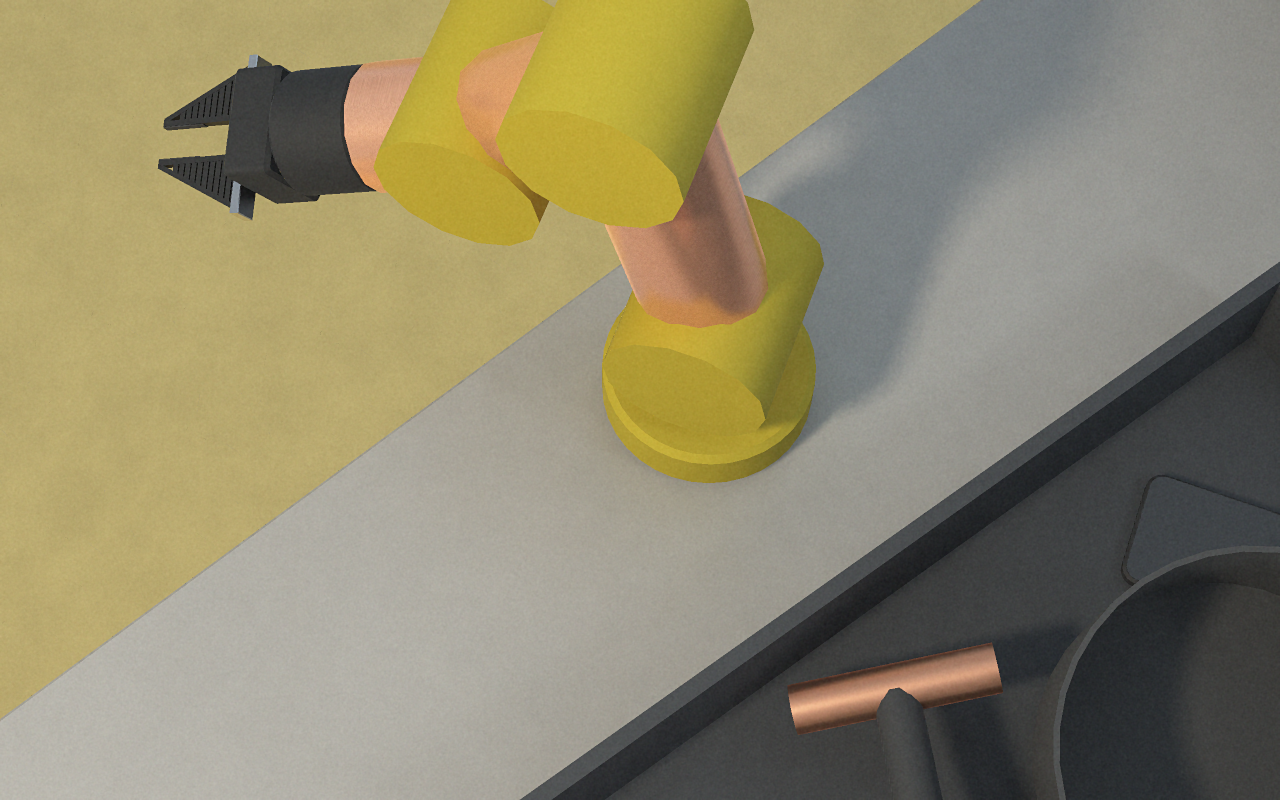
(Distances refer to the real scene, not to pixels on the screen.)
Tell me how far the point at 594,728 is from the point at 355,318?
1030mm

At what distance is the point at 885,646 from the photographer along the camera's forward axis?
4.356 ft

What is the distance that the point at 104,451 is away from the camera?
7.259ft

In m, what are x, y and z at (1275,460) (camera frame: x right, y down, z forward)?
(0.367, 0.035, 1.379)

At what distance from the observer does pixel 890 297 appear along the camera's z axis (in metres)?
1.424

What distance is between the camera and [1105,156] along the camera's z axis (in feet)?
4.813

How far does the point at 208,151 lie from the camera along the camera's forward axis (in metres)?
2.350

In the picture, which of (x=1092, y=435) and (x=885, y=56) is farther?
(x=885, y=56)

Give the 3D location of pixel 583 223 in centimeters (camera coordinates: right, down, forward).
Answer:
(-5.5, -17.1, 232.2)

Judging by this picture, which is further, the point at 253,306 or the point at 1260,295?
the point at 253,306

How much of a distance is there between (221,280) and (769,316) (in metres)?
1.124

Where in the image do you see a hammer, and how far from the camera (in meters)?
(899, 708), 1.243 meters

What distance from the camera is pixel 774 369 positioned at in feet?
4.188

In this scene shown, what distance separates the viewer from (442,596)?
4.394ft

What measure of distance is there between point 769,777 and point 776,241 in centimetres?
29.0

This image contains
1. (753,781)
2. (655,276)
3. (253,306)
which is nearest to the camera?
(655,276)

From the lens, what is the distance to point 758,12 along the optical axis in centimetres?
242.9

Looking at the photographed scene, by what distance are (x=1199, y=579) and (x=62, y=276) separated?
135.2cm
